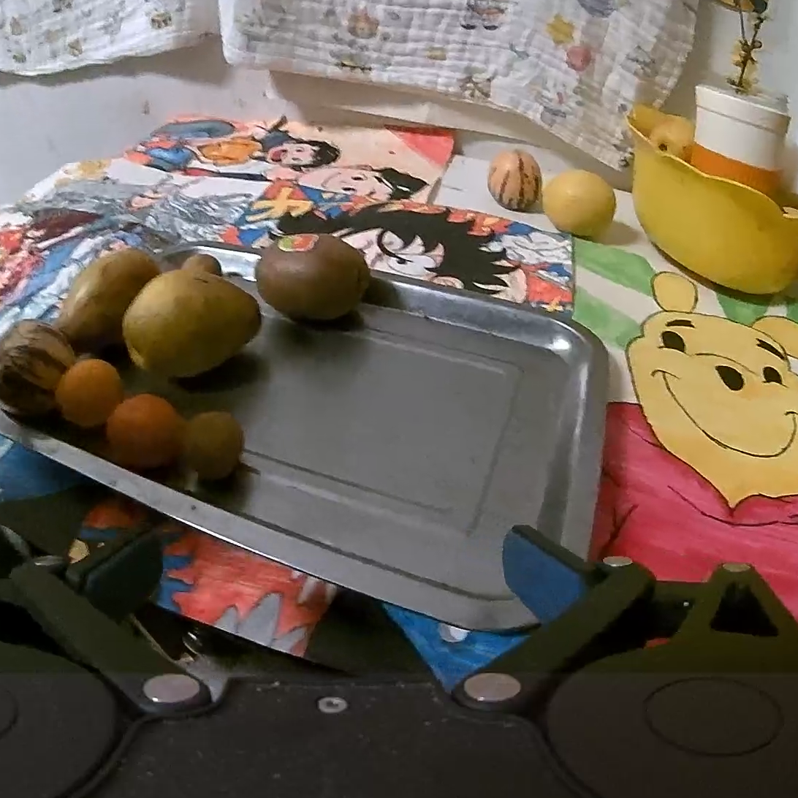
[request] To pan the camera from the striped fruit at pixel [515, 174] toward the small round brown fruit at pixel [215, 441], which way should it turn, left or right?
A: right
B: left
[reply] B: left
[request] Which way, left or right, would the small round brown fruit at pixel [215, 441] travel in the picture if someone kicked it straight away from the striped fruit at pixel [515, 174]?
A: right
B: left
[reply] B: left
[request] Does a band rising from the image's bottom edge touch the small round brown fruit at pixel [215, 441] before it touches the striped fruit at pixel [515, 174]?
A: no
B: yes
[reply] B: yes
